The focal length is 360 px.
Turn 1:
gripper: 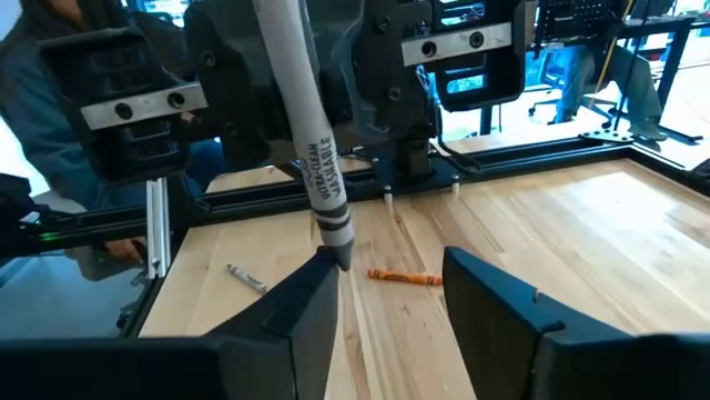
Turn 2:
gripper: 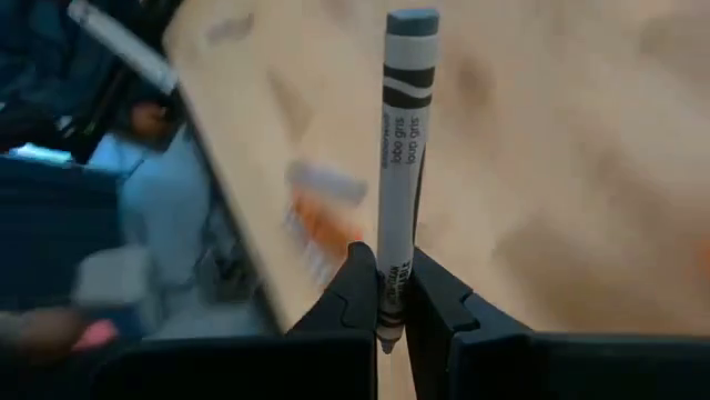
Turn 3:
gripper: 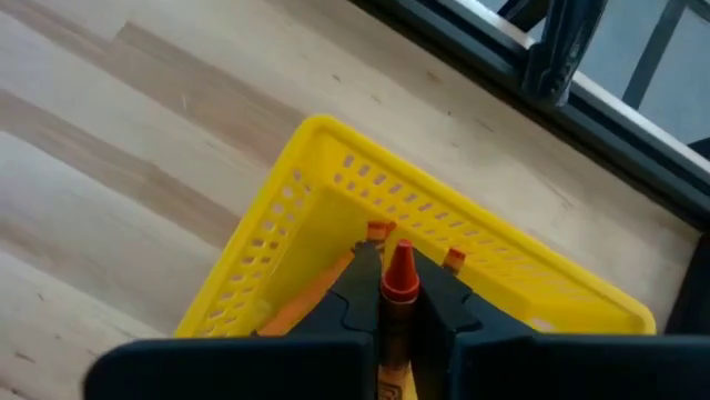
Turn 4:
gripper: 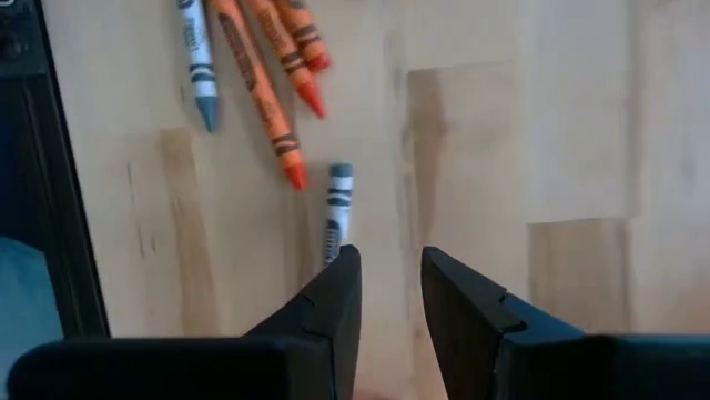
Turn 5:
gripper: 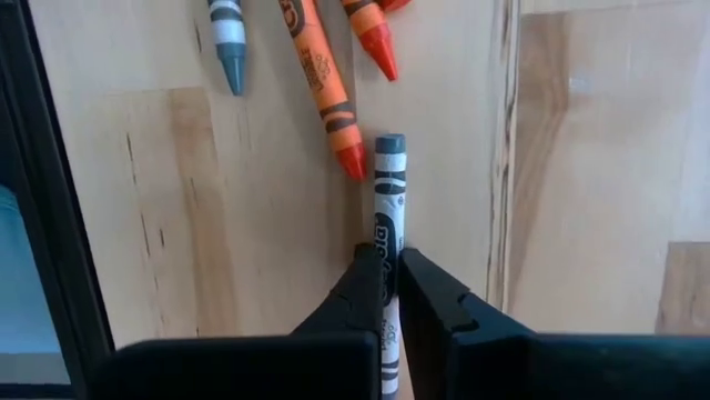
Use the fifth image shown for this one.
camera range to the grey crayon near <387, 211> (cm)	10.1
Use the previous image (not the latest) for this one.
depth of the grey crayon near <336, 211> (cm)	14.3
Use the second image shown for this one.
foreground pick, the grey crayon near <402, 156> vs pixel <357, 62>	grey crayon near <402, 156>
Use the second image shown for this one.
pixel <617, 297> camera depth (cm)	19.3
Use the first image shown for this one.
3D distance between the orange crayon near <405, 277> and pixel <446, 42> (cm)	29.9
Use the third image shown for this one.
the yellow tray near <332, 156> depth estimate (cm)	13.7
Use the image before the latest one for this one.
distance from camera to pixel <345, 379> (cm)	7.2
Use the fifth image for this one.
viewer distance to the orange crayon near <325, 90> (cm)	9.4
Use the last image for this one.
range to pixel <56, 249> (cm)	12.4
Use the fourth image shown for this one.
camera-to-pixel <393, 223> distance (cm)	14.5
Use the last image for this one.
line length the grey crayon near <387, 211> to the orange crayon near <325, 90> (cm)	3.7
